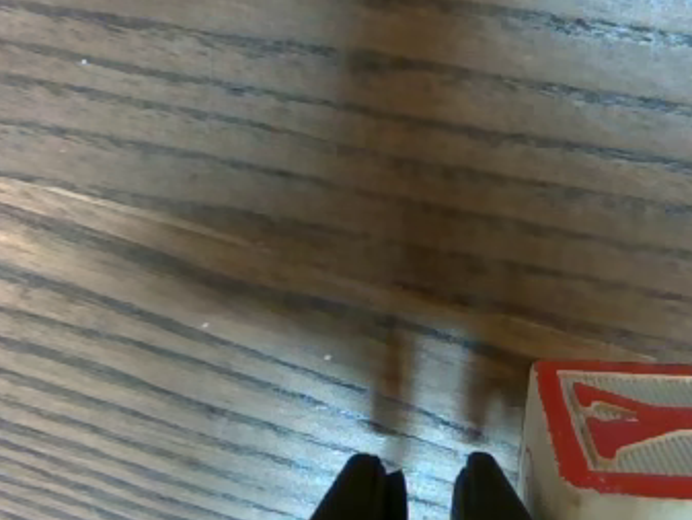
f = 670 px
The z-distance from the camera to the red-lettered cube at (649, 430) is 3.1 inches.
The z-distance from the camera to the surface at (350, 40) is 3.4 inches.
The surface at (656, 465) lies at roughly 2.8 inches from the camera.
In this photo, of the surface at (596, 508) and the surface at (185, 303), the one closer to the camera is the surface at (596, 508).
From where the picture was taken, the surface at (194, 395) is about 4.3 inches away.
